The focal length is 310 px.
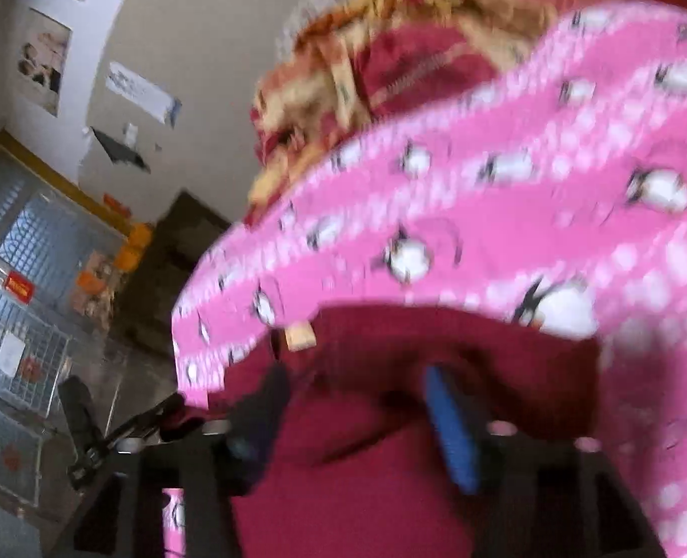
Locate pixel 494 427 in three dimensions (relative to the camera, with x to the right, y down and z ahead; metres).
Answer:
(0.042, 0.042, 0.072)

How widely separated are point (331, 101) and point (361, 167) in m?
0.323

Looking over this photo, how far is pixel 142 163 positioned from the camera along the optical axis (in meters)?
1.530

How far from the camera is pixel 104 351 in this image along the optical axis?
1.816 metres

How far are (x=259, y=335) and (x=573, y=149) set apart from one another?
1.231 feet

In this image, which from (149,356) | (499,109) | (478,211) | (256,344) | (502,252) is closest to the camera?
(502,252)

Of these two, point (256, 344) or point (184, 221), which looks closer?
point (256, 344)

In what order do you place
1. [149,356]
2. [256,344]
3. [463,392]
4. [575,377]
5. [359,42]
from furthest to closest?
[149,356] > [359,42] > [256,344] > [575,377] > [463,392]

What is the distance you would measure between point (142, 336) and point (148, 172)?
3.799ft

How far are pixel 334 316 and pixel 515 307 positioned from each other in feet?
0.444

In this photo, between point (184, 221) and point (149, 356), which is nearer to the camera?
point (184, 221)

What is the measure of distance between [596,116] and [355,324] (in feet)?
0.845

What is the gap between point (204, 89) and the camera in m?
1.119

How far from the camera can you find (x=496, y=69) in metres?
0.410

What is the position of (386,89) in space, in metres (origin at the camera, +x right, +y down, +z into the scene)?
(0.083, -0.390, 0.543)

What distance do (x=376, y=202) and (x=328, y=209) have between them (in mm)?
72

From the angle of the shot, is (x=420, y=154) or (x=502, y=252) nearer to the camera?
(x=502, y=252)

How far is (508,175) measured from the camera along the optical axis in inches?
8.06

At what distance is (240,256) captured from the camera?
45.7 centimetres

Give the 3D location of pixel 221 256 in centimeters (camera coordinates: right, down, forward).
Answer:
(-22.6, -4.3, 53.7)

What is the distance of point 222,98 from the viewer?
45.80 inches

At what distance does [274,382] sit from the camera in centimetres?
10.4

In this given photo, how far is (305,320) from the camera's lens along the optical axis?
0.279m
